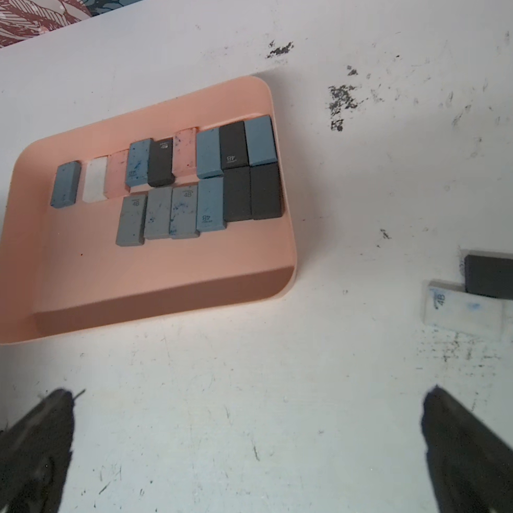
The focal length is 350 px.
The black eraser at (505,277) on the left side of the tool?
no

Please say if the storage box at (129,288) is on the left or right of the tool.
Should be left.

camera to the black eraser at (505,277) distance pls
Measure in cm. A rough figure will do.
Somewhere near 23 cm.

Forward distance along the tool axis, fingertips to the storage box at (129,288)? Measure in cm. A rough figure will do.
Looks like 19 cm.

